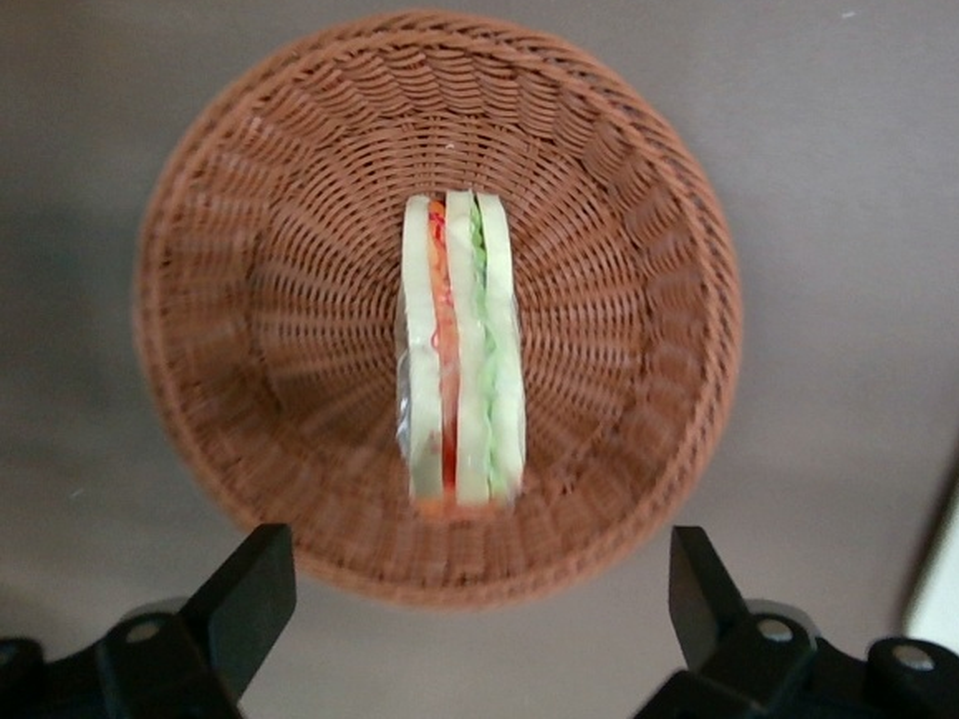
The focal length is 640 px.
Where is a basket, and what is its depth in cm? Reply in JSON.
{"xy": [663, 241], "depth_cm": 31.4}
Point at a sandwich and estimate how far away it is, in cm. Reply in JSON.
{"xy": [461, 347], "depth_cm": 26.8}
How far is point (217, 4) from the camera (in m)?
0.329
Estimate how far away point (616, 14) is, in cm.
32.3
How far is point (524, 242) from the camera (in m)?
0.334
